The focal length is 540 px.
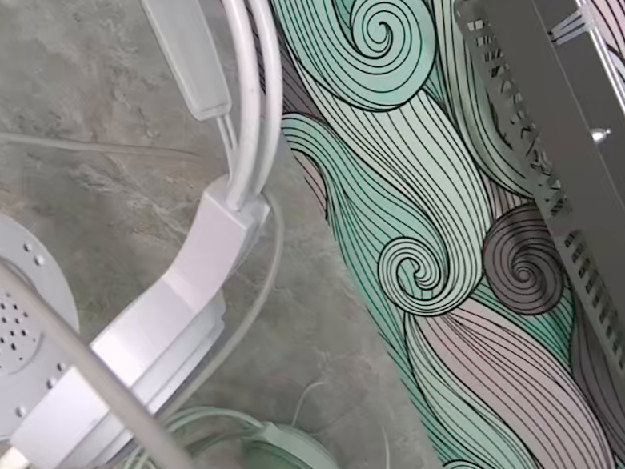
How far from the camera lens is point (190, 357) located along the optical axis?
198mm

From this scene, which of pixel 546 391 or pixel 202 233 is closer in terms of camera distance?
pixel 202 233

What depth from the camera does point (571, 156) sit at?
0.448 meters

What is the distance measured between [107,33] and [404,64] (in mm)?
359

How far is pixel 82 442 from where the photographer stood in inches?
7.66

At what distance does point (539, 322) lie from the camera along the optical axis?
0.687 m

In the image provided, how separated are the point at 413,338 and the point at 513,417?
162 mm

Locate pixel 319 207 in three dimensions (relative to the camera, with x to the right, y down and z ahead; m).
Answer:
(0.011, -0.038, 0.813)

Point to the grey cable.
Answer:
(55, 326)

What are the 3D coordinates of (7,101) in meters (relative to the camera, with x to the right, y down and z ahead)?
(-0.298, -0.122, 0.513)

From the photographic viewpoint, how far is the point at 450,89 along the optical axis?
2.159 ft

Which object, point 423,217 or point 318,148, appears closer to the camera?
point 423,217

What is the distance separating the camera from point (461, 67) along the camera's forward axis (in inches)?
25.27

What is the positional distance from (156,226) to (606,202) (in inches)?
17.07

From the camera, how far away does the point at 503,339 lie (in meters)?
0.722

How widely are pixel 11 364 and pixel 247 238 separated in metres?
0.129

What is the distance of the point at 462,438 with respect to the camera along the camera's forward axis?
80.7cm

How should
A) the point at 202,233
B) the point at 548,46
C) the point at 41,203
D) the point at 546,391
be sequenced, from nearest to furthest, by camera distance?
the point at 202,233 < the point at 548,46 < the point at 41,203 < the point at 546,391
